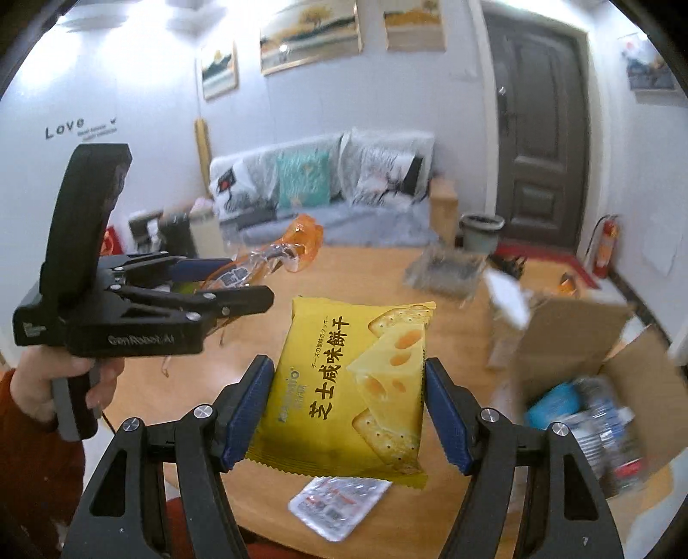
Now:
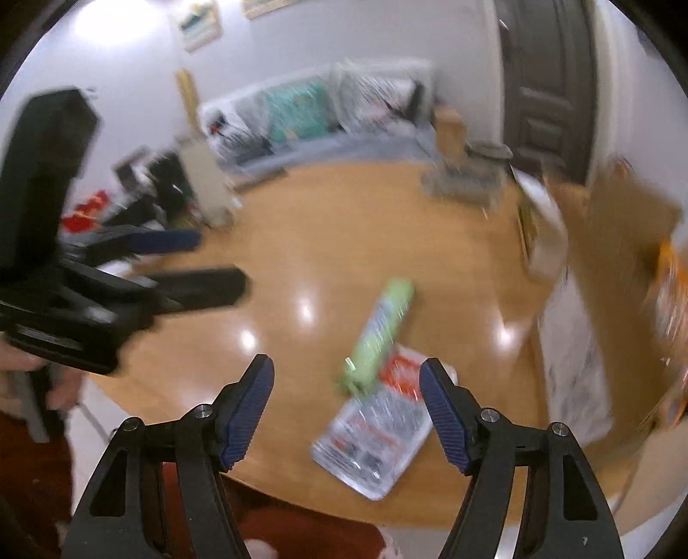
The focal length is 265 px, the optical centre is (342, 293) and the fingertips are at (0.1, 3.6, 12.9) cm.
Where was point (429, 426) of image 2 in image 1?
[380, 492]
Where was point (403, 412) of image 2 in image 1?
[361, 480]
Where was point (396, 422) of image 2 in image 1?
[354, 487]
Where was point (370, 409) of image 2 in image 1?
[335, 478]
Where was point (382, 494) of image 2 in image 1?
[341, 539]
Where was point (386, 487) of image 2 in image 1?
[344, 534]
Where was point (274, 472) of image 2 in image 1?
[256, 515]
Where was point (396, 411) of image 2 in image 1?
[356, 479]
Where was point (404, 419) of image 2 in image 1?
[361, 486]
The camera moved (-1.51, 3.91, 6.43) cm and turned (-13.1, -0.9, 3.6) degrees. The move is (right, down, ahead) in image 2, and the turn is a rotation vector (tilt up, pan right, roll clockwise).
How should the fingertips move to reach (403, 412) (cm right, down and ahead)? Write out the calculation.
In image 1: (361, 480)
Lens distortion: large, but it mostly cancels out here
Without the rotation = (361, 480) rotated by (13.1, 0.9, -3.6) degrees = (371, 399)
Parallax in x = 371 - 403 = -32 px
Pixels from centre = 371 - 342 = 29 px
Depth = (focal length * move right - pixels from centre * move ahead) / parallax = (265 * (-1.51) - 29 * 6.43) / (-32) = (-400.15 - 186.47) / (-32) = -586.62 / (-32) = 18.3 cm
Right of the camera ~ 4.6 cm
Down from the camera ~ 9.0 cm
From the fingertips = (right, down, depth) - fingertips = (4.6, 9.0, 18.3) - (0.1, 3.6, 12.9) = (4.5, 5.4, 5.4) cm
Between the fingers? no
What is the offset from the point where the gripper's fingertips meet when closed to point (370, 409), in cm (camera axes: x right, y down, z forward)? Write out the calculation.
In image 1: (335, 478)
Lens distortion: large, but it mostly cancels out here
Without the rotation = (335, 478) rotated by (13.1, 0.9, -3.6) degrees = (348, 399)
Parallax in x = 348 - 370 = -22 px
Pixels from centre = 348 - 342 = 6 px
Depth = (focal length * move right - pixels from centre * move ahead) / parallax = (265 * (-1.51) - 6 * 6.43) / (-22) = (-400.15 - 38.58) / (-22) = -438.73 / (-22) = 19.9 cm
Right of the camera ~ 2.2 cm
Down from the camera ~ 9.5 cm
From the fingertips = (right, down, depth) - fingertips = (2.2, 9.5, 19.9) - (0.1, 3.6, 12.9) = (2.1, 5.9, 7.0) cm
Between the fingers? no
